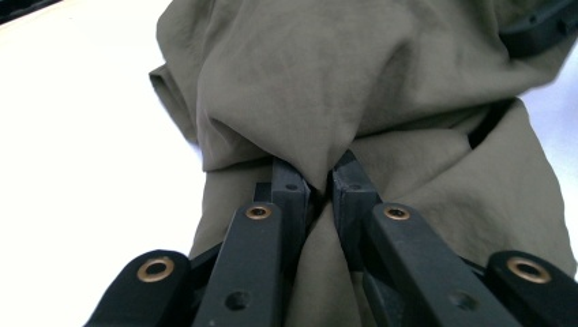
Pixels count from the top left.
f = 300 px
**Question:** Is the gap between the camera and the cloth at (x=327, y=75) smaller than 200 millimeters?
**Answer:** yes

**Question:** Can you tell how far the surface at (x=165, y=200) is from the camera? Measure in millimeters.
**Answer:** 169 millimeters

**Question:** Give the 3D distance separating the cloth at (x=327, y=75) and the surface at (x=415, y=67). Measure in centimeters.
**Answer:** 3.9 centimeters

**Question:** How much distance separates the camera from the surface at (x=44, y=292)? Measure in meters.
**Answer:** 0.140 meters

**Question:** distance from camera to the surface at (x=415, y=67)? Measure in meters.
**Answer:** 0.107 meters

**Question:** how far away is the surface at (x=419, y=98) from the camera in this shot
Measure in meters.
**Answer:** 0.109 meters

